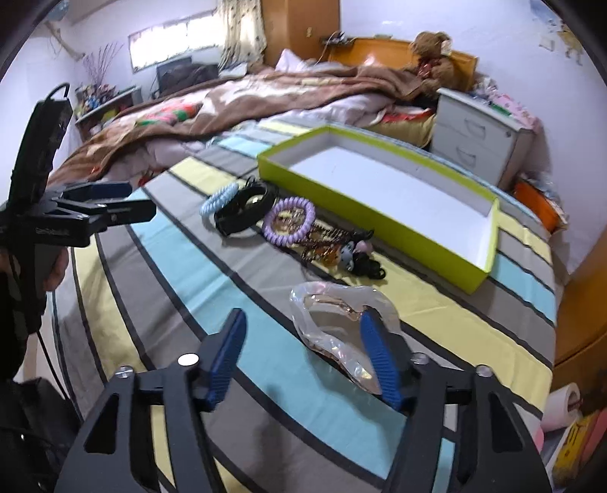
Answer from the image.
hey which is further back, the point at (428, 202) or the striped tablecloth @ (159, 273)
The point at (428, 202), I'd say.
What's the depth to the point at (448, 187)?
Looks like 25.8 centimeters.
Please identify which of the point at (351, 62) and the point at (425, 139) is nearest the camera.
The point at (425, 139), by the look of it.
